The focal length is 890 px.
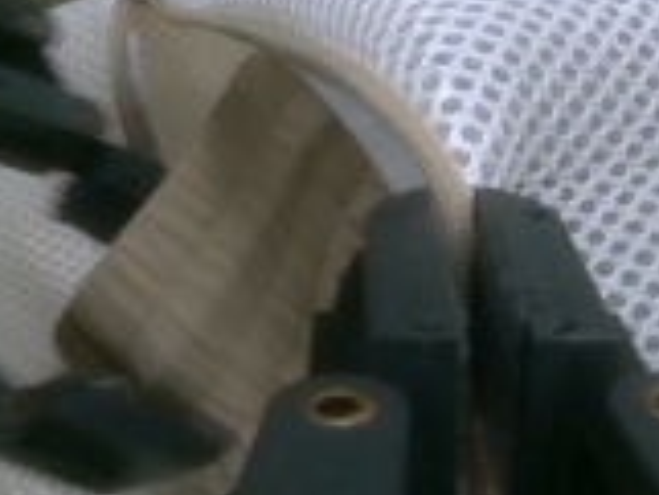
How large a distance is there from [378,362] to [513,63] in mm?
74

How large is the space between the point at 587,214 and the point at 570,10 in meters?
0.04

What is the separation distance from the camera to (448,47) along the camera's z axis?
0.13 meters

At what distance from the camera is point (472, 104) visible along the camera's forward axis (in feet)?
0.40

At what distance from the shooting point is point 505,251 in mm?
88

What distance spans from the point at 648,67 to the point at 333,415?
110 millimetres

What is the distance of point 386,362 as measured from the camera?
76 millimetres

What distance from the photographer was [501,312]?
0.273 ft

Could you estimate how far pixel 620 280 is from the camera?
0.14 metres

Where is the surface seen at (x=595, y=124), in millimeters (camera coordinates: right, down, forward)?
(44, -21, 146)

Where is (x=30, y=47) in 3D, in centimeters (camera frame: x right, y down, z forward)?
(-5.9, -4.0, 17.8)

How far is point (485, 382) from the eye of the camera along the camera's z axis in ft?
0.29

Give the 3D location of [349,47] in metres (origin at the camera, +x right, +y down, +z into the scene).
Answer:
(0.003, -0.029, 0.129)

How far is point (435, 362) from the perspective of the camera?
76mm

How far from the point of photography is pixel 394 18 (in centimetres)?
13.3
